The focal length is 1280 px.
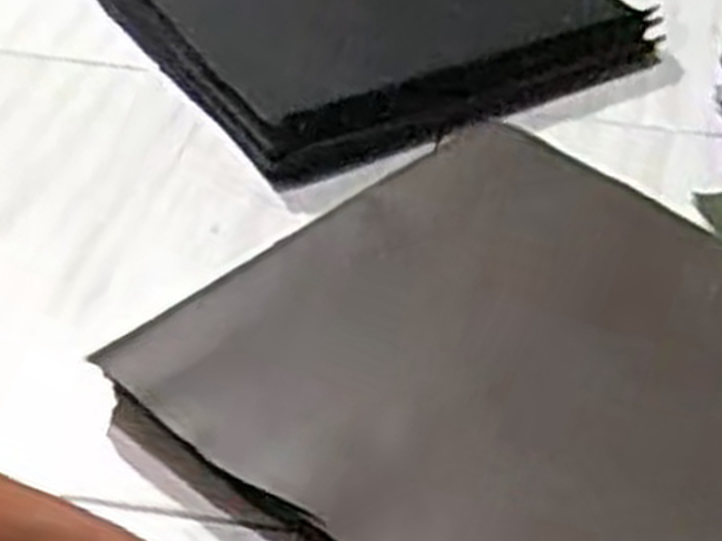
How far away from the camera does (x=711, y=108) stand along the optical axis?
88.2 centimetres

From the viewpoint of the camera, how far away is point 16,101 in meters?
0.903

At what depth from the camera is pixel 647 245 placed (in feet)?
2.411

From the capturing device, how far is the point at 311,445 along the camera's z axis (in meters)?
0.623

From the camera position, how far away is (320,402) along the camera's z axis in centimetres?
65.1

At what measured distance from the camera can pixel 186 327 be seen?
2.225 feet

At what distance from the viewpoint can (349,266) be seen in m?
0.732

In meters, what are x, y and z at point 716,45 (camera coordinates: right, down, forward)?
(0.266, -0.169, 0.938)

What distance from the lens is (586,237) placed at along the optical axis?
0.745m

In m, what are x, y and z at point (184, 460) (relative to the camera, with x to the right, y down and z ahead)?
(-0.085, 0.093, 0.639)

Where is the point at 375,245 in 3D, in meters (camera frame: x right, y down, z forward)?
(0.010, -0.014, 0.750)

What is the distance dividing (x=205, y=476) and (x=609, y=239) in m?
0.271

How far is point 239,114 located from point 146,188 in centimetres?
8.5

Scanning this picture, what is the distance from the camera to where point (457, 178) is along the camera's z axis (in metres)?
0.790
